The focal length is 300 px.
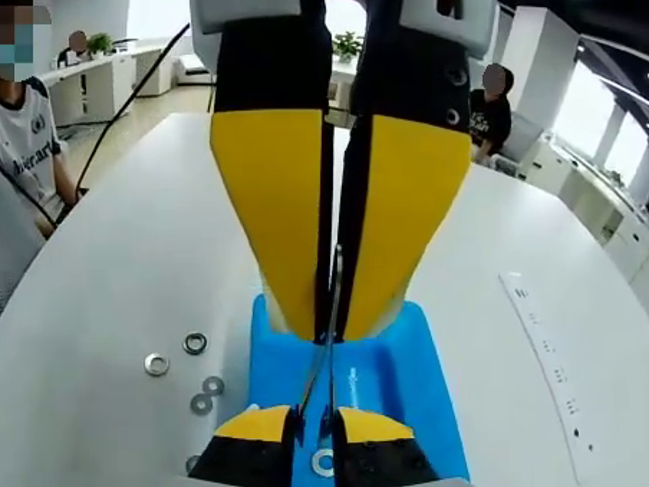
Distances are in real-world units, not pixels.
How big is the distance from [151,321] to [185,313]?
31 millimetres

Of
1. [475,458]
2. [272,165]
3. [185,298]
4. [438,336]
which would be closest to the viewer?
[272,165]

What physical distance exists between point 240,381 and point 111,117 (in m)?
3.458

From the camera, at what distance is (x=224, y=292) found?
0.253 m

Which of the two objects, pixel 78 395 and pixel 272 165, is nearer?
pixel 272 165

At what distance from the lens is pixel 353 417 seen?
0.288 ft

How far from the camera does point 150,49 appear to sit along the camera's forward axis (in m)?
2.676

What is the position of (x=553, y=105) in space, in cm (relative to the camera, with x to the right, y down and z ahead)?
(309.1, -196.6, 293.8)

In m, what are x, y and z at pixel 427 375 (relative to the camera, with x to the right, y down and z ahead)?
(0.070, 0.087, 0.182)

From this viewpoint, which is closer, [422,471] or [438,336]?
[422,471]

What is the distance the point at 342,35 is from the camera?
98.67 inches

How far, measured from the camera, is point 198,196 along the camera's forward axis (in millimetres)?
358

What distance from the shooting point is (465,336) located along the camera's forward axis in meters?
0.269

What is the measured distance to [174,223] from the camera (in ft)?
1.017

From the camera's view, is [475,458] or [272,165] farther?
[475,458]

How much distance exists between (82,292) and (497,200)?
71.0 cm

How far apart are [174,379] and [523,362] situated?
330mm

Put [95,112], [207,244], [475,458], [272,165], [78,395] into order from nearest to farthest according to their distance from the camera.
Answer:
[272,165], [78,395], [475,458], [207,244], [95,112]

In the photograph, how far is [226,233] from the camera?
1.030 ft

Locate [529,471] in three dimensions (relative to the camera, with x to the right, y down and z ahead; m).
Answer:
(0.180, 0.190, 0.159)

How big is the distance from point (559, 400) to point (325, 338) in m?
0.328

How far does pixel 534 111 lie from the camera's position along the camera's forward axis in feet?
9.930

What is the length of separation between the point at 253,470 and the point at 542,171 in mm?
3498
